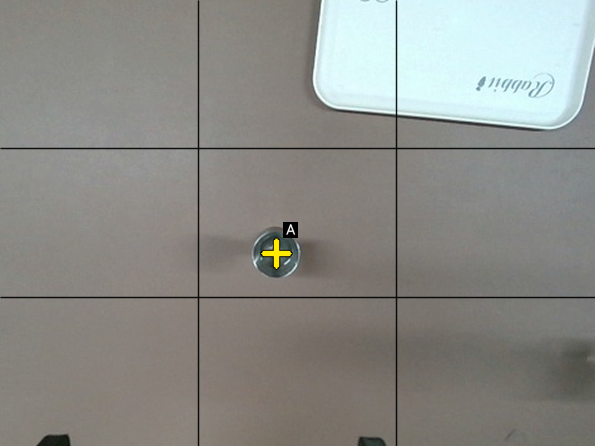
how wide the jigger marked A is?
5 centimeters
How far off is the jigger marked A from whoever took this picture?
48 centimeters
